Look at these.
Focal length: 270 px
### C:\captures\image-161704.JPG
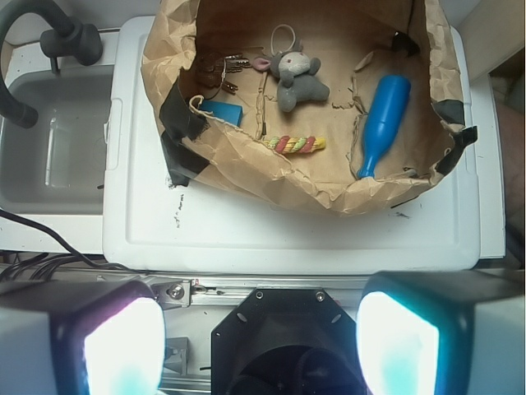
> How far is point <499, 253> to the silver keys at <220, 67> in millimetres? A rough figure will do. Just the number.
377
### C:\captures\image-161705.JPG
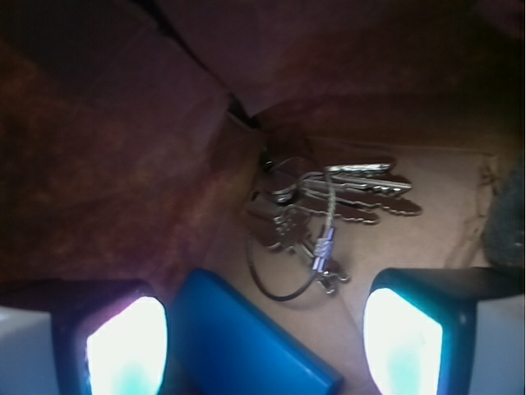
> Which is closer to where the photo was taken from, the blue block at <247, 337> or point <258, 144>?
blue block at <247, 337>
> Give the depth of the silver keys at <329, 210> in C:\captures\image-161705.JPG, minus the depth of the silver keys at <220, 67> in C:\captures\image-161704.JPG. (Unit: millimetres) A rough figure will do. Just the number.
-205
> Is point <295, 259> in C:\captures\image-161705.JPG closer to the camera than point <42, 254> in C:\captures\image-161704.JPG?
yes
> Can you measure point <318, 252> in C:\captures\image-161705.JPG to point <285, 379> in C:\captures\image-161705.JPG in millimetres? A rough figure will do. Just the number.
41
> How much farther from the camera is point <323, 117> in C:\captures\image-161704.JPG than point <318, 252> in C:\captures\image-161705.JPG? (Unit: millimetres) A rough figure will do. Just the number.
205
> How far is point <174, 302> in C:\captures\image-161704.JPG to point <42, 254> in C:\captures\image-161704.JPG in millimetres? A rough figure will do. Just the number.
168
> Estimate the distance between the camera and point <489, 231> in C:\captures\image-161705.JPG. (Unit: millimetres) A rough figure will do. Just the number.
70
